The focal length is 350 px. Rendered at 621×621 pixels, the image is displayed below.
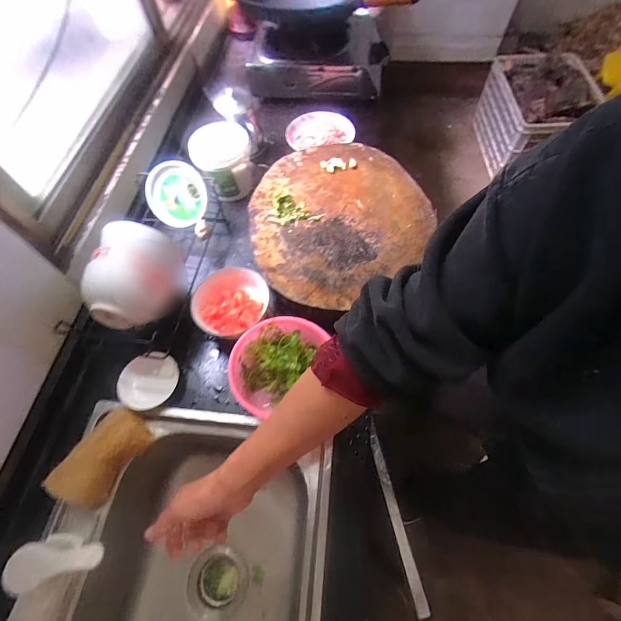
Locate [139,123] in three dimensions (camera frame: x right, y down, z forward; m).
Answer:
(-0.376, -0.409, 0.764)

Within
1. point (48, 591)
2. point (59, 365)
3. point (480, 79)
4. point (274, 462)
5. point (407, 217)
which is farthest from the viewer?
point (480, 79)

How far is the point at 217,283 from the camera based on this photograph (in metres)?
0.644

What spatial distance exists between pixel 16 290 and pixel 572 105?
1.866m

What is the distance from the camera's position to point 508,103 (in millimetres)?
1529

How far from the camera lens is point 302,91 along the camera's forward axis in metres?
0.896

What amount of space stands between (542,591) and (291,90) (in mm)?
1526

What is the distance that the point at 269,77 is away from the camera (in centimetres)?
86.5

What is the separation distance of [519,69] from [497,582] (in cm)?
190.7

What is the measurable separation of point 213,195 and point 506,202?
0.664 metres

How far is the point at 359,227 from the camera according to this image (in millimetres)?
673

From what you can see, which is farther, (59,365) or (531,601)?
(531,601)

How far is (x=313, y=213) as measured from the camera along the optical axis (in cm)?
69.6

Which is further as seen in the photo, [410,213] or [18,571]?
[410,213]

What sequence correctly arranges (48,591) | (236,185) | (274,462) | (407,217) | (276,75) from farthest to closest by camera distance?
1. (276,75)
2. (236,185)
3. (407,217)
4. (48,591)
5. (274,462)

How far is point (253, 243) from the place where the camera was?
67.0cm

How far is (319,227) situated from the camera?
2.243 feet

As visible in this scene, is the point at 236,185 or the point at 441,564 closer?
the point at 236,185

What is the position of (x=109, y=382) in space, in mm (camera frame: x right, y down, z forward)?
(-359, 129, 621)

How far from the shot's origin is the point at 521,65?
1.477m

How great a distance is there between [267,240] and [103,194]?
347mm

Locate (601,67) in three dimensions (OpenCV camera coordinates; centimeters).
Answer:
(137.9, -115.2, 165.3)

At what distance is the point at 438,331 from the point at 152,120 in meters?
0.832
